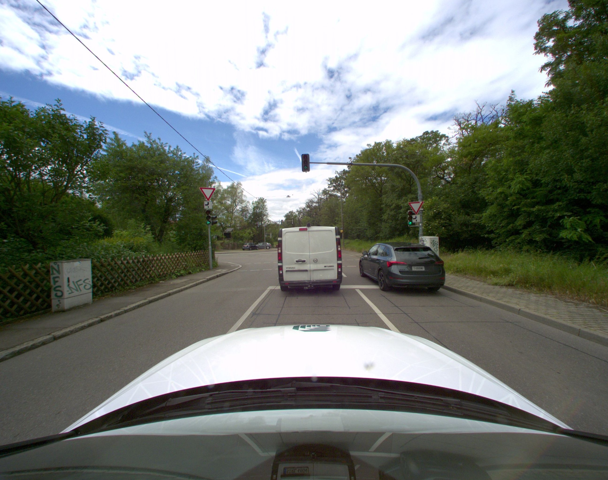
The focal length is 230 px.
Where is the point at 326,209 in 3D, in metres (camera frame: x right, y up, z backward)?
(5.02, 8.16, -64.15)

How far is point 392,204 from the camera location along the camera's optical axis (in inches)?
838

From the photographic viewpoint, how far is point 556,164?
28.4ft

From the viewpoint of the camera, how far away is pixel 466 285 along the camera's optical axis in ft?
22.4

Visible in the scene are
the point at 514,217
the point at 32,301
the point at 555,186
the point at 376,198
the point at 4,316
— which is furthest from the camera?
the point at 376,198

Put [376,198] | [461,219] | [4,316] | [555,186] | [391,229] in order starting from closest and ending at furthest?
[4,316], [555,186], [461,219], [391,229], [376,198]

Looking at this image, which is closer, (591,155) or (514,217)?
(591,155)

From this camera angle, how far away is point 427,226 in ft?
54.2

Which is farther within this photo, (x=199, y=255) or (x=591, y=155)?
(x=199, y=255)

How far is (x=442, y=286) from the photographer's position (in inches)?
269

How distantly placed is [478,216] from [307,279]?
47.8 feet

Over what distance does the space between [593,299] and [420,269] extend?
3.22 meters

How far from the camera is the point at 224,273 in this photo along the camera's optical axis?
1126cm

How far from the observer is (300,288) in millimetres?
6089

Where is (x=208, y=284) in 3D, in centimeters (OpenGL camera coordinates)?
(-386, -174, -878)

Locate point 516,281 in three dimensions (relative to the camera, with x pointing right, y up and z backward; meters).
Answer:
(5.87, -1.20, -6.41)

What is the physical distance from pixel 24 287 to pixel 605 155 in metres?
15.8

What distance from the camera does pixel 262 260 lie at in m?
18.8

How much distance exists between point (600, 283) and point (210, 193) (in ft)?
46.6

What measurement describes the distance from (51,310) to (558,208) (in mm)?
16328

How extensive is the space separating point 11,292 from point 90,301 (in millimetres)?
1255

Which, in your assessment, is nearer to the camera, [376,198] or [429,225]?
[429,225]

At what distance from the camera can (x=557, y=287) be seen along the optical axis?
17.7 ft
